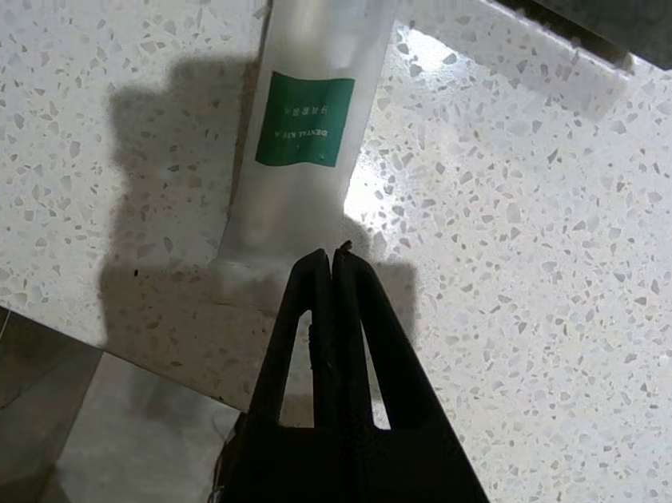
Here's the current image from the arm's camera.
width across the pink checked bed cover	Not found.
green label position in the image	(x=306, y=120)
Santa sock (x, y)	No Santa sock in this image.
